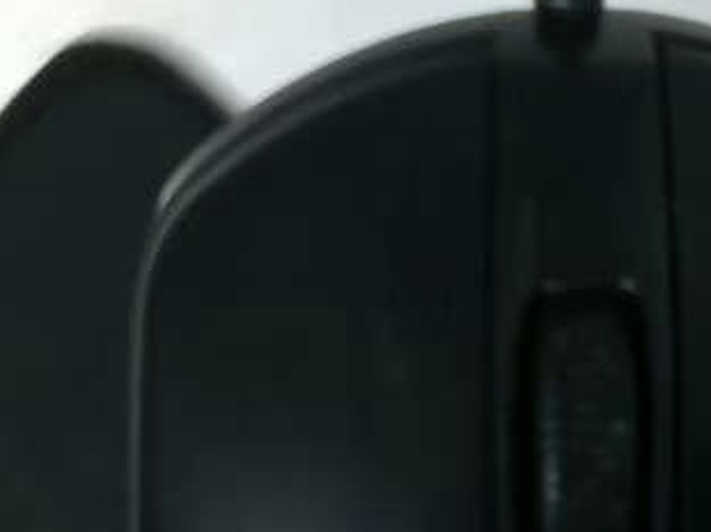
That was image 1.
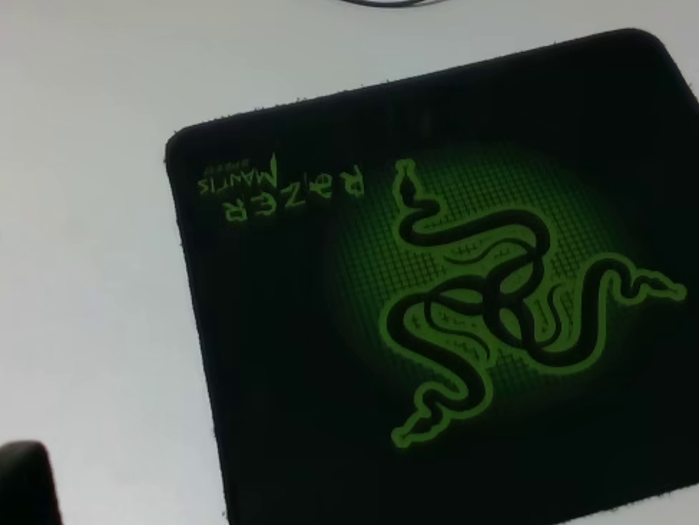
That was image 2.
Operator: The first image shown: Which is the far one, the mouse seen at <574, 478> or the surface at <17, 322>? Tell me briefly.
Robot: It would be the surface at <17, 322>.
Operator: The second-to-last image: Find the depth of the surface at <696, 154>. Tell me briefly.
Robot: It's about 8.9 centimetres away.
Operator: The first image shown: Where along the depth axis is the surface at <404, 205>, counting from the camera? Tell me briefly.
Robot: Roughly 9.0 centimetres.
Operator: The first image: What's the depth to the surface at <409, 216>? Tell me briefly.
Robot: Roughly 9.0 centimetres from the viewpoint.
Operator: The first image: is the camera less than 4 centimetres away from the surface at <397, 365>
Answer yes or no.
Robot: No.
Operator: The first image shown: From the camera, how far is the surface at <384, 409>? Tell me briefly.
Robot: It's about 8.8 centimetres away.
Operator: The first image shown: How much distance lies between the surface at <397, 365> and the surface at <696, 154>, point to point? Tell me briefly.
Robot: My estimate is 2.4 centimetres.
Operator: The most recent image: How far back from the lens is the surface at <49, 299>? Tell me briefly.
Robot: Looks like 41.8 centimetres.
